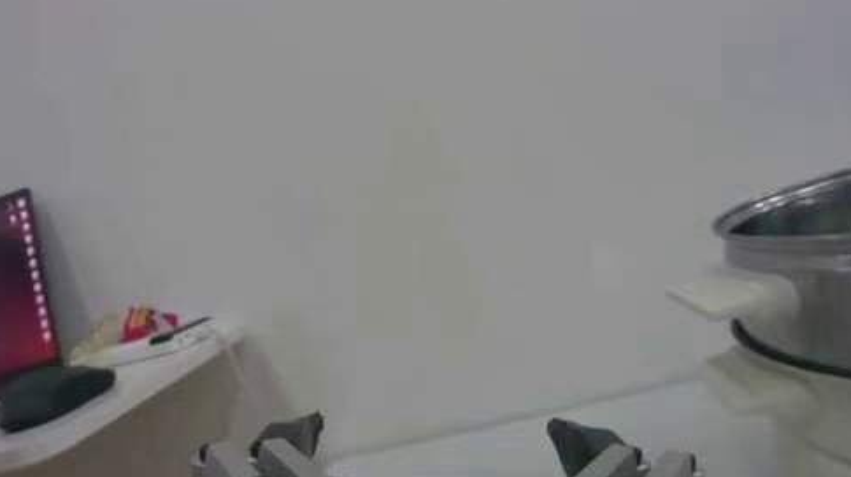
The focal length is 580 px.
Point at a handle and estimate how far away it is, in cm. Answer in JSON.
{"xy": [730, 295], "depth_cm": 32.3}
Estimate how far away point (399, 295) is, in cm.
70.5
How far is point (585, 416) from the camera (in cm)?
66.6
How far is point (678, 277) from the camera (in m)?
0.658
